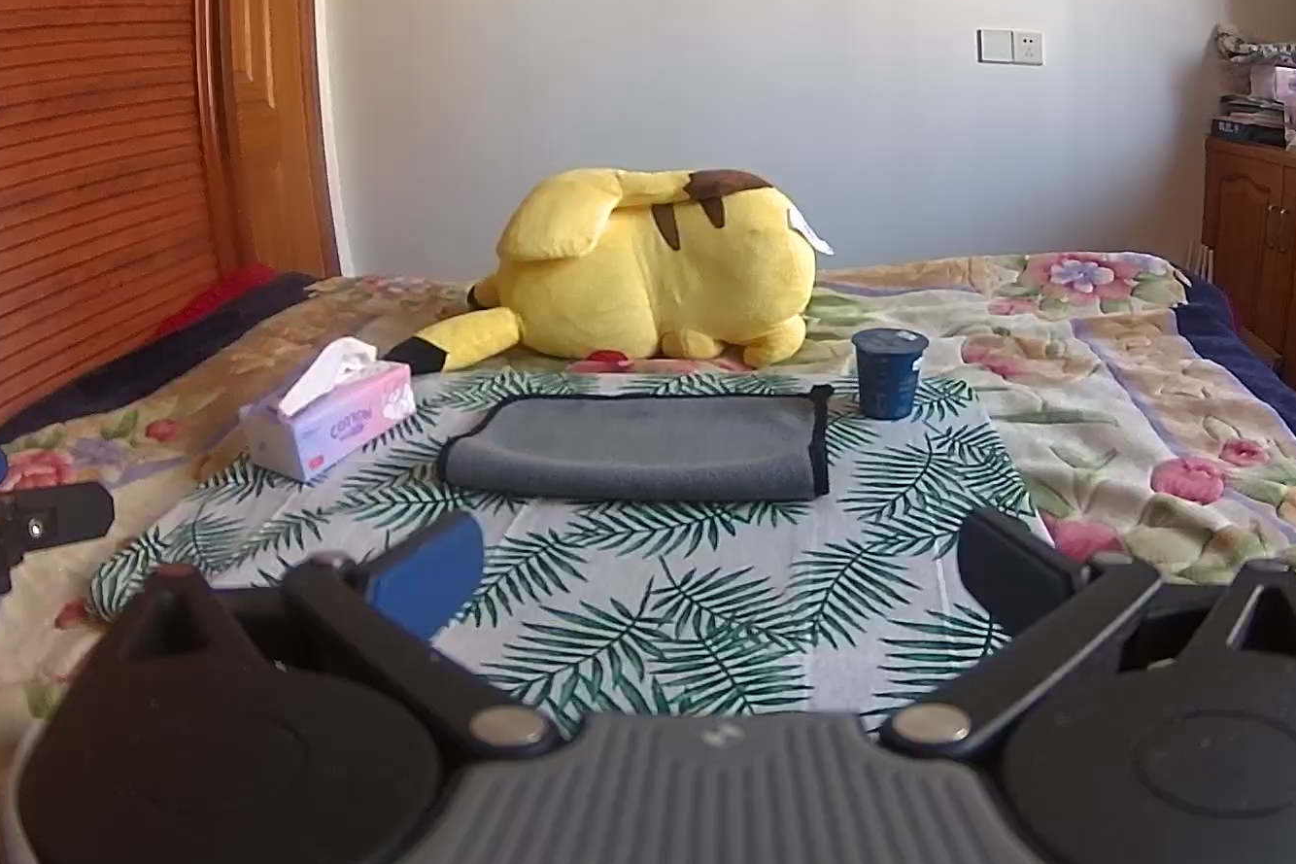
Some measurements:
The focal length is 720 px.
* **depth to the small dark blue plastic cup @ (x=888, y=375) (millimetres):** 583
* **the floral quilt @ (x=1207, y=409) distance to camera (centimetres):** 60
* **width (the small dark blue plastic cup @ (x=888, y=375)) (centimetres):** 5
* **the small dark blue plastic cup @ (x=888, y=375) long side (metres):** 0.08
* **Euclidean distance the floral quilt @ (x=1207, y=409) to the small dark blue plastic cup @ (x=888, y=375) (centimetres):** 35
